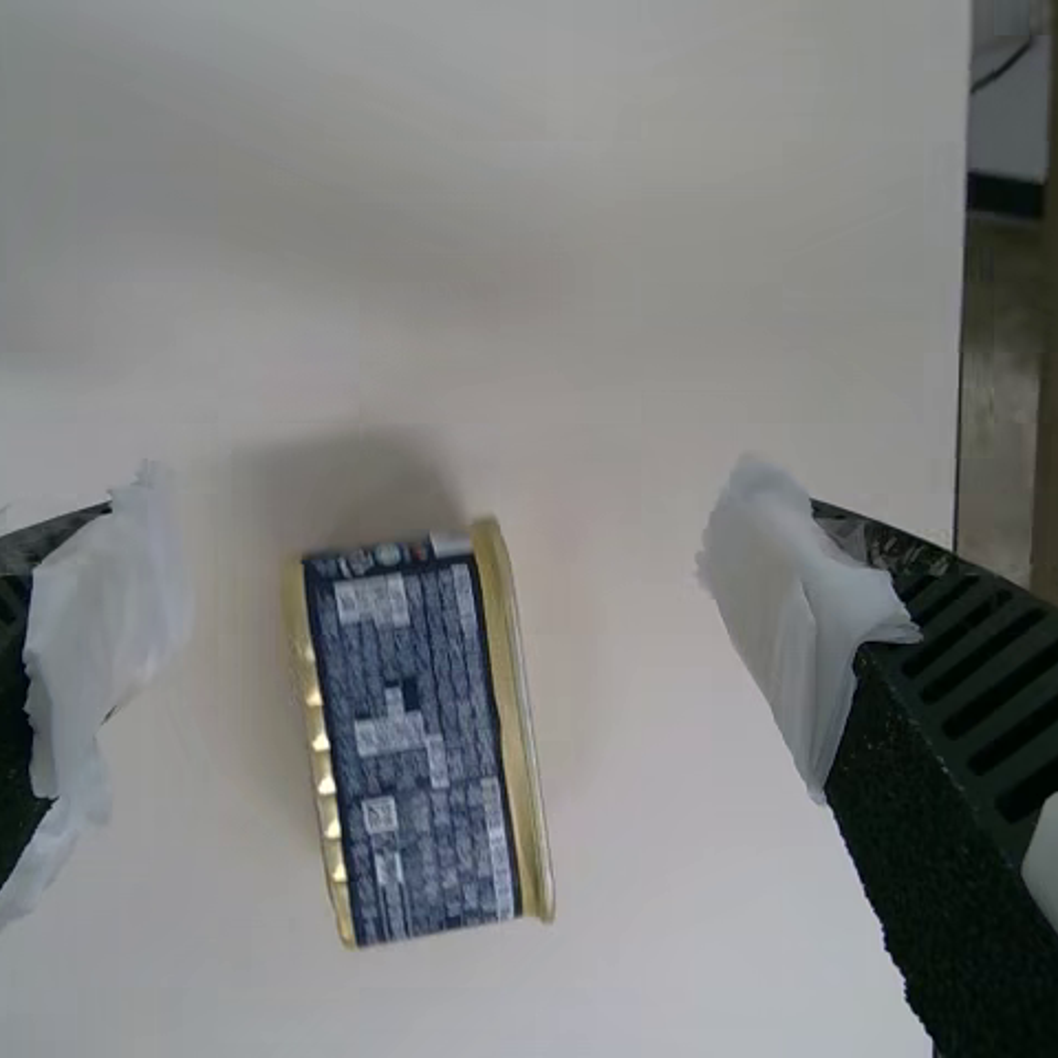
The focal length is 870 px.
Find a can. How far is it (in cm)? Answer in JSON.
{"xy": [404, 627], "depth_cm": 19.2}
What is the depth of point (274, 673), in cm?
23.7
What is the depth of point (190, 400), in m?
0.230
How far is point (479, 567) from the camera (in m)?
0.195
